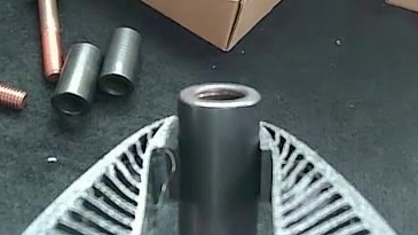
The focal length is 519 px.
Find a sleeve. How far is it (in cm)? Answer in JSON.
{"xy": [219, 174], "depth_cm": 11.7}
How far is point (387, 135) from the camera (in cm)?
28.3
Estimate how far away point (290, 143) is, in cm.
12.0
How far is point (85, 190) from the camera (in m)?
0.10
